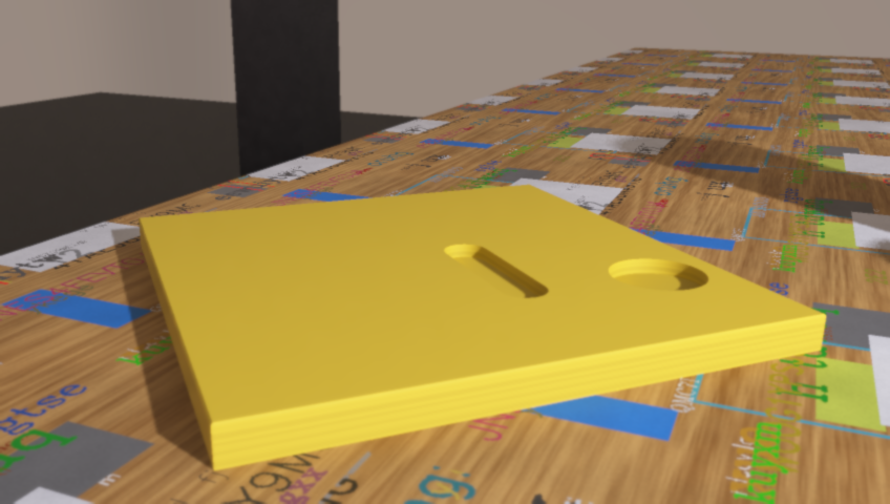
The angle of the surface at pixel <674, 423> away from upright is 90 deg.
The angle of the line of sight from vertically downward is 73 deg.
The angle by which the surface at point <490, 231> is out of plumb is 90 deg.
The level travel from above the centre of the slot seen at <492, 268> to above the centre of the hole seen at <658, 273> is 2 in.
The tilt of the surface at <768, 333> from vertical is 0 deg.
